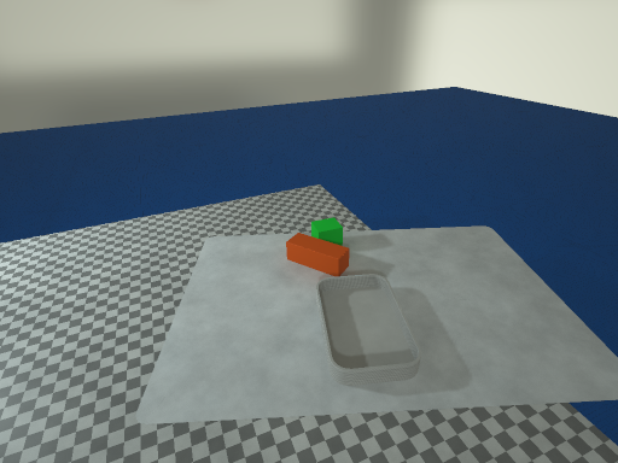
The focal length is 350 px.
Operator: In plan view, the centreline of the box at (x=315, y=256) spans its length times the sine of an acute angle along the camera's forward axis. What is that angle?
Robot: 32 degrees
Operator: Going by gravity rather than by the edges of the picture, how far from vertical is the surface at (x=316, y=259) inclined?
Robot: 1 degree
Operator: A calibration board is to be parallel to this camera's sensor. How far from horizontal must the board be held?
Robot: 59 degrees
